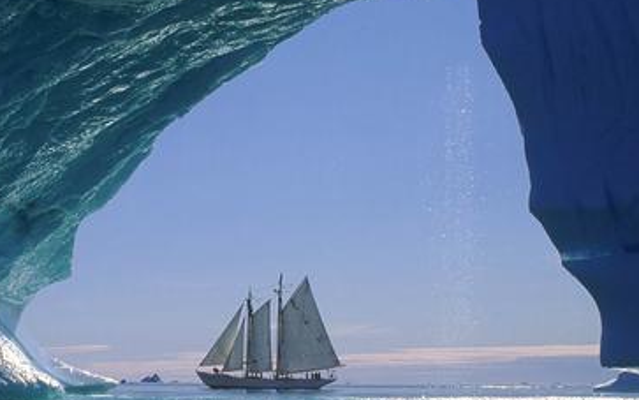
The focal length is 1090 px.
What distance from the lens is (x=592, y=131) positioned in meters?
11.6

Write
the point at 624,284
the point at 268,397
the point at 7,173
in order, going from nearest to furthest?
the point at 624,284
the point at 7,173
the point at 268,397

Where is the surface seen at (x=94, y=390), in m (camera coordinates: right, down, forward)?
(-6.31, 5.33, 30.23)

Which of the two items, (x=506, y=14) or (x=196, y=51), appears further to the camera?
(x=196, y=51)

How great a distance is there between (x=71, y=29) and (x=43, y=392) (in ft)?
30.7

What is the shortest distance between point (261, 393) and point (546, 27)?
137 ft

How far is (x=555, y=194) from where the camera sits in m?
11.7

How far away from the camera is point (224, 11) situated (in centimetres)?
1758

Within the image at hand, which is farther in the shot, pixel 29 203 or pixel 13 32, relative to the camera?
pixel 29 203

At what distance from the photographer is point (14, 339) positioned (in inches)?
963

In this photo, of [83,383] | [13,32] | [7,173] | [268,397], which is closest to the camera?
[13,32]

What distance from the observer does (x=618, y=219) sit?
37.1ft

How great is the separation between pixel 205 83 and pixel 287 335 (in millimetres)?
38945

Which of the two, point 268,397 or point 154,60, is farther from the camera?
point 268,397

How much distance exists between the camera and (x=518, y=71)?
40.6 feet

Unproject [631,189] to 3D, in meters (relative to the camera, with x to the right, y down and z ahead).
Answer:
(3.08, -0.10, 11.14)

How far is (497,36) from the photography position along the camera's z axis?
1253 cm

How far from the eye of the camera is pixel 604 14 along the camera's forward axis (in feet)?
38.2

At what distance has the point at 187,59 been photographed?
18941 mm

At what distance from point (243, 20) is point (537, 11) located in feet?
23.0

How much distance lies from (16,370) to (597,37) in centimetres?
1458

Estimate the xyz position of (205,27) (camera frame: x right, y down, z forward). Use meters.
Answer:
(-1.90, -2.86, 18.11)

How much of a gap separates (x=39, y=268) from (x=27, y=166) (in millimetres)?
6006
